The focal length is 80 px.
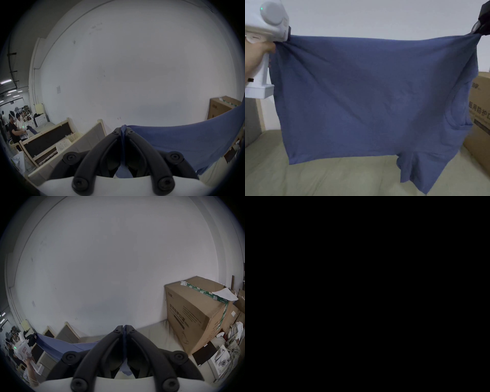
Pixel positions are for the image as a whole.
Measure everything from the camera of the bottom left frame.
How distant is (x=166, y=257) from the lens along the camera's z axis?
2.129 ft

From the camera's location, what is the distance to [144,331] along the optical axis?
0.861 metres

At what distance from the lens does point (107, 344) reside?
6.3 cm

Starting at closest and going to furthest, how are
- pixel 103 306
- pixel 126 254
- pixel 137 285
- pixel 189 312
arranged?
pixel 189 312, pixel 126 254, pixel 137 285, pixel 103 306

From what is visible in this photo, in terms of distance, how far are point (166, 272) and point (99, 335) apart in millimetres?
1256

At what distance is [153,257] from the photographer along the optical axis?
659mm

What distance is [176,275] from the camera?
0.701m

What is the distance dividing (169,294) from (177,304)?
15.0cm

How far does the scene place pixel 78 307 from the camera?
2.922 ft

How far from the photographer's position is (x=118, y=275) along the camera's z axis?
2.430 feet

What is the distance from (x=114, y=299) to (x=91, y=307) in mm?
317

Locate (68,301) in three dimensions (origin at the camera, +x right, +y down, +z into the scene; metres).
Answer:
(-0.739, 0.103, 0.865)

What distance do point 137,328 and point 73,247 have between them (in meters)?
1.285

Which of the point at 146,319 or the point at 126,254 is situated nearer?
the point at 126,254

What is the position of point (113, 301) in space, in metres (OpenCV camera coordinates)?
(-0.095, 0.082, 0.839)

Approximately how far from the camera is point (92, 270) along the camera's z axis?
0.730m

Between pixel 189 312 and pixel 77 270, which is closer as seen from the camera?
pixel 189 312
